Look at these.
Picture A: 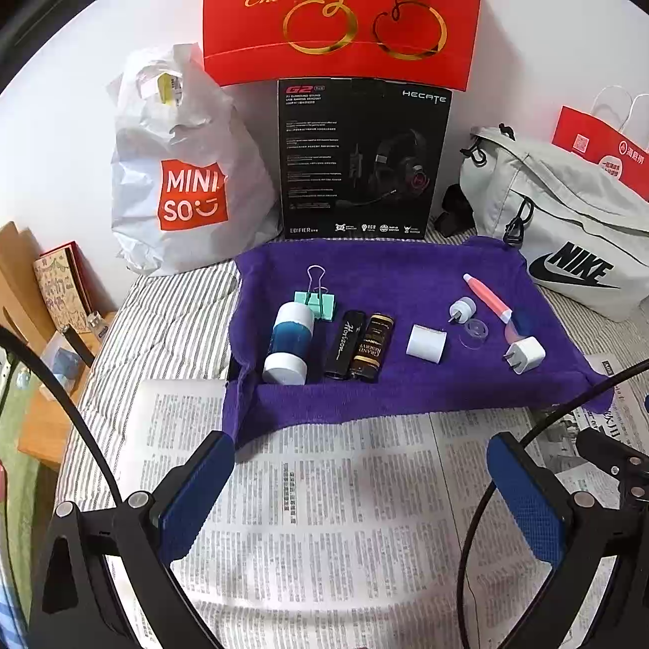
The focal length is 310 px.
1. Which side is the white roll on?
Right.
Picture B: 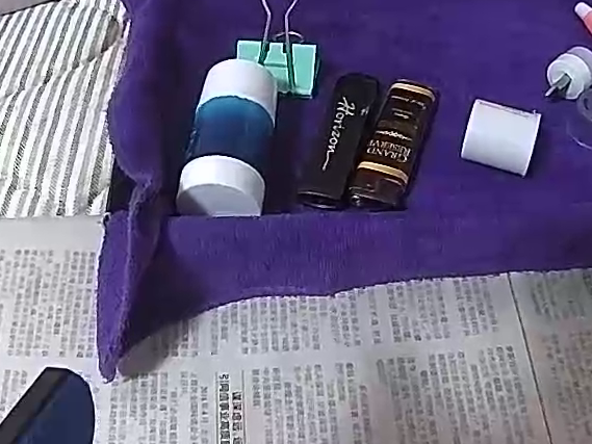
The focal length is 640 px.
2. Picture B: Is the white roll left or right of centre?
Right.
